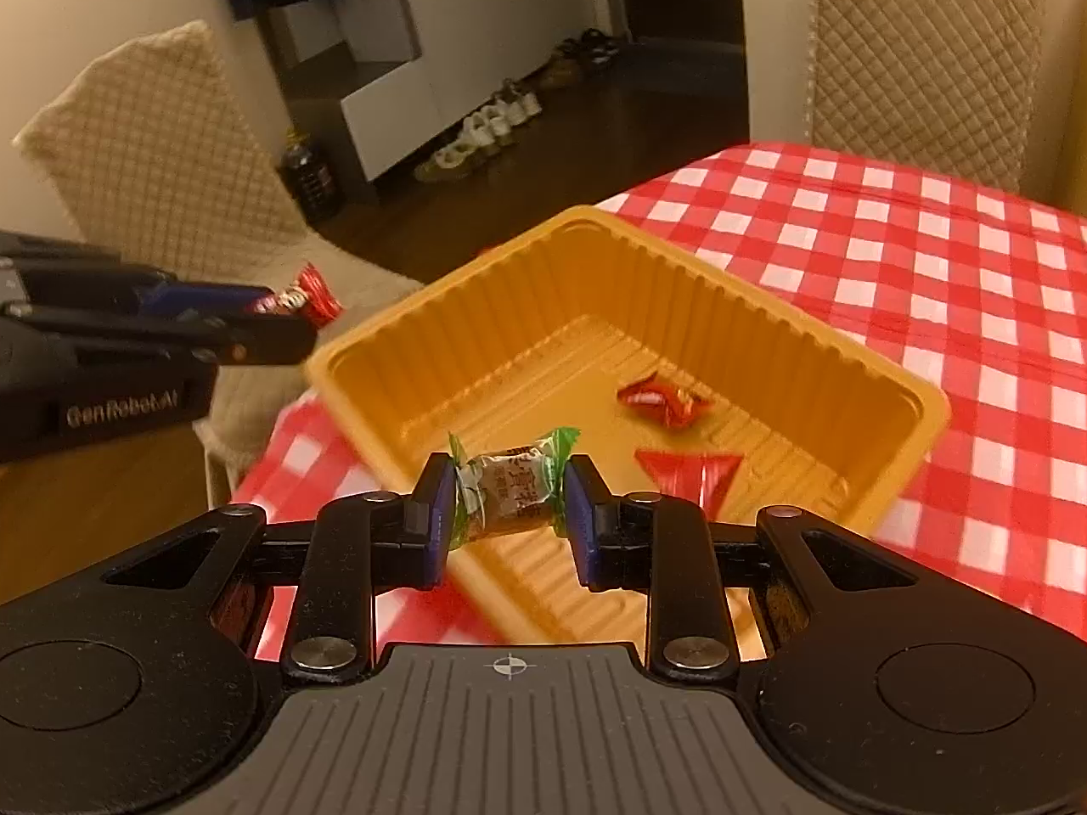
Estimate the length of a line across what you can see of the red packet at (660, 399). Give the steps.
Real size ≈ 4.0 cm
Edge pixels: (631, 384), (695, 418)
Size in pixels = sqrt((695 - 631)^2 + (418 - 384)^2) = 72 px
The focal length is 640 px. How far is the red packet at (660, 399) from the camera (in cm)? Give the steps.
Depth = focal length * real size / size in pixels = 640 * 4.0 / 72 = 35.6 cm
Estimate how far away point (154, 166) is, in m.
1.02
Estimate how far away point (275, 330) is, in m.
0.20
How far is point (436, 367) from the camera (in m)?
0.38
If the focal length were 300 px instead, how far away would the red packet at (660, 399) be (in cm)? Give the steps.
Depth = focal length * real size / size in pixels = 300 * 4.0 / 72 = 16.7 cm
